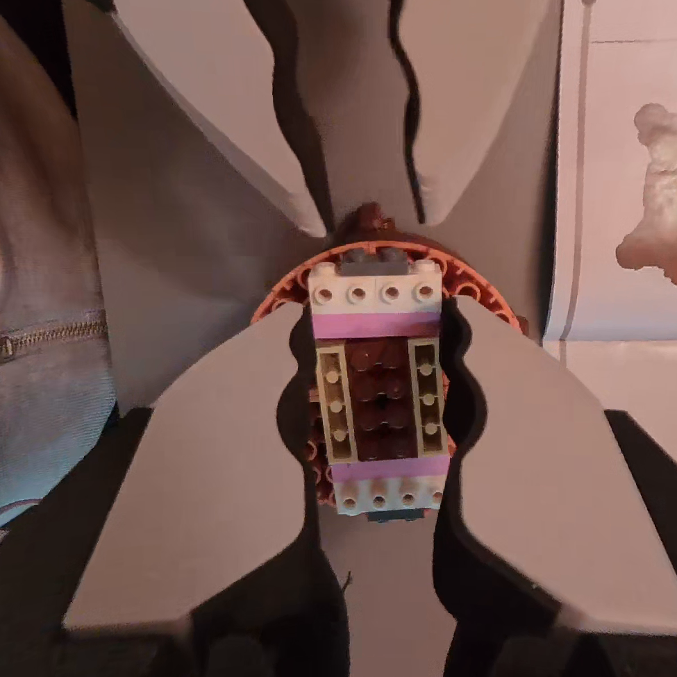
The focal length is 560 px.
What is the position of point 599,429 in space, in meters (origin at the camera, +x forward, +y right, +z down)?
(0.085, 0.042, 0.015)

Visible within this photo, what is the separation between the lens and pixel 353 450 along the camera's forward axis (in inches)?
5.78

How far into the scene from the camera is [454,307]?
0.387ft

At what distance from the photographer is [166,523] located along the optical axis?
2.95 inches

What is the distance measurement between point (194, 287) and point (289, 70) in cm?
11.5

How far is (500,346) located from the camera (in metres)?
0.106

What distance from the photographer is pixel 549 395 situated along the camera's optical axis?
0.303 ft

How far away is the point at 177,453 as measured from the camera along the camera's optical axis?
8.6 centimetres

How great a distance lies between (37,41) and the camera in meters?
0.287

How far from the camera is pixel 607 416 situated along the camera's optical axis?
3.45 inches

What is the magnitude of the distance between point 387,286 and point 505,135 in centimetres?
8.5

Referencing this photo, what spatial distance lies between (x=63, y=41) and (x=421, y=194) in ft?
0.841

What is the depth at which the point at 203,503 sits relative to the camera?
0.254ft

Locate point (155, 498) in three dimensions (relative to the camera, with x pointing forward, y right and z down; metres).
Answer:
(0.079, -0.025, 0.022)

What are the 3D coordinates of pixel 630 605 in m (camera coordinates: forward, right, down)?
(0.060, 0.034, 0.031)
